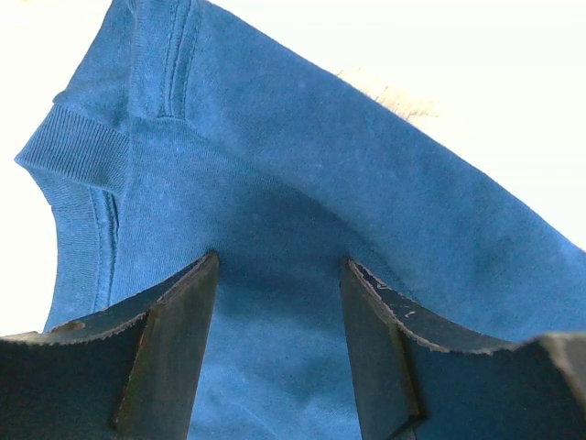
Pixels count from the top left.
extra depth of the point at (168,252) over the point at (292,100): 2.5 cm
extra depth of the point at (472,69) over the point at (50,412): 7.3 cm
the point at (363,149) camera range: 13.4 cm
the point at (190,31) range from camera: 12.3 cm
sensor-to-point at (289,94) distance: 12.9 cm
